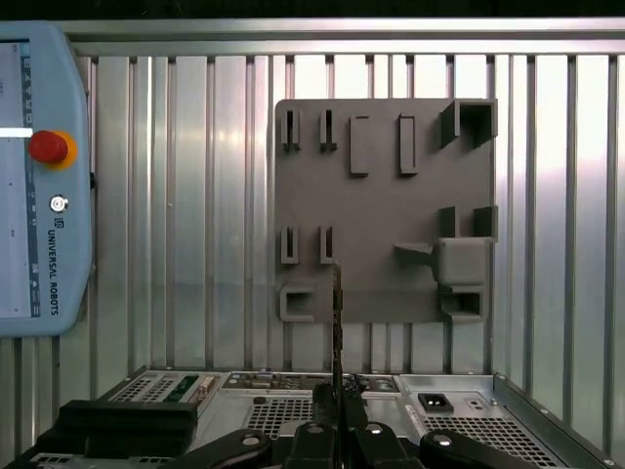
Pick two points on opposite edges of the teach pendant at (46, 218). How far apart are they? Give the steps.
Actual span ≈ 28.9 cm
Edge pixels: (46, 22), (46, 335)
Span in pixels = 335 - 22 = 313 px
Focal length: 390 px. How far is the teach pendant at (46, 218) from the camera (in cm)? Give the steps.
Depth = focal length · actual span / span in pixels = 390 · 28.9 / 313 = 36.0 cm
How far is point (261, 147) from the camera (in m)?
0.381
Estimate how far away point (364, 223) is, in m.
0.373
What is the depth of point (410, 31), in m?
0.379
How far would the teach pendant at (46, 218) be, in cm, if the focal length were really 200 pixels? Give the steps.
Depth = focal length · actual span / span in pixels = 200 · 28.9 / 313 = 18.5 cm
